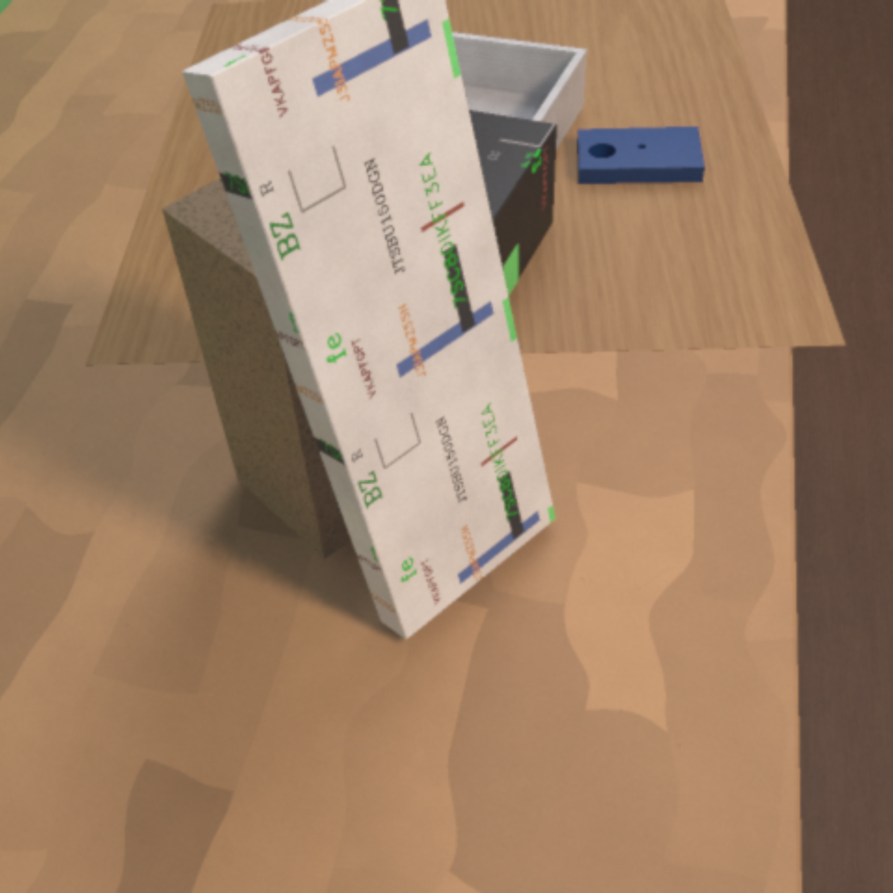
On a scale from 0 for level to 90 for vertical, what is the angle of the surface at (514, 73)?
90 deg.
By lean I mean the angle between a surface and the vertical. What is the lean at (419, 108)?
15 deg.
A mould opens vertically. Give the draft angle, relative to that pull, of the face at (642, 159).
89 deg.
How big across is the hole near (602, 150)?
17 mm.
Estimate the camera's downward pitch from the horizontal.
48 deg.
